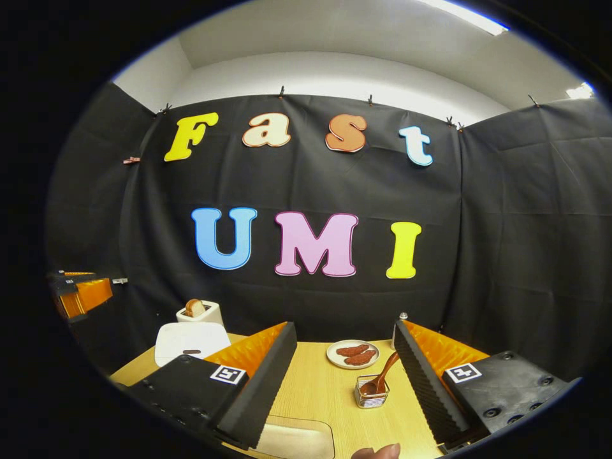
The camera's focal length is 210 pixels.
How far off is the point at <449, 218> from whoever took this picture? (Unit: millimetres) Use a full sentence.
Looking through the camera, the point at <449, 218> is about 891 mm away.
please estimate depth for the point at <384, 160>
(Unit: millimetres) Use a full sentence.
The point at <384, 160> has a depth from the camera of 918 mm.
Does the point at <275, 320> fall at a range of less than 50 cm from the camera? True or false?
False
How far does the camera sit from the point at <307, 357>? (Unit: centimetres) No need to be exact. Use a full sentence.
In camera coordinates, the point at <307, 357> has a depth of 62 cm.
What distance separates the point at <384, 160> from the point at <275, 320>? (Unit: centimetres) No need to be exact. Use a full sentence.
The point at <275, 320> lies at a distance from the point at <384, 160> of about 104 cm.
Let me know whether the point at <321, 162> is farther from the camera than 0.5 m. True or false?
True
